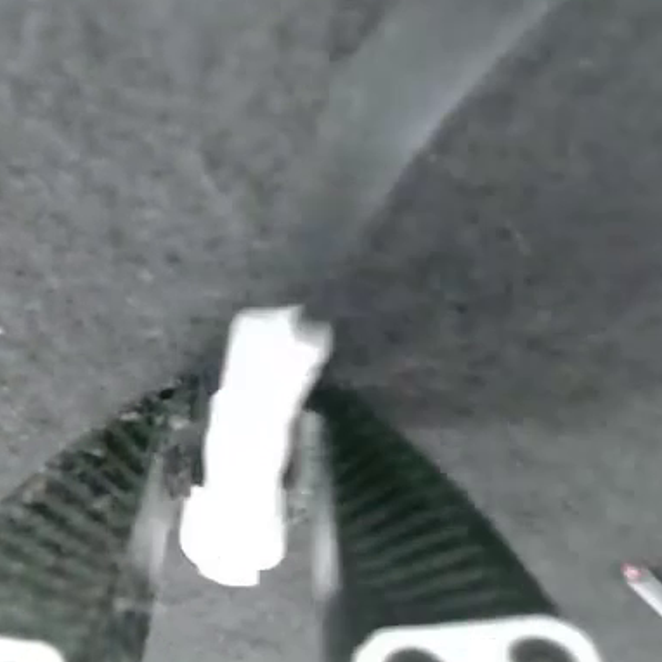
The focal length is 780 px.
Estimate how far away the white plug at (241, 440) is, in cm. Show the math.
Real size ~ 1.4 cm
Opposite edges: (201, 432), (292, 452)
Size in pixels = sqrt((292 - 201)**2 + (452 - 432)**2) = 93 px
Depth = focal length * real size / size in pixels = 780 * 1.4 / 93 = 11.7 cm
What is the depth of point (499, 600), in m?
0.09
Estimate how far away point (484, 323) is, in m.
0.10
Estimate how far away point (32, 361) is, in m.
0.12
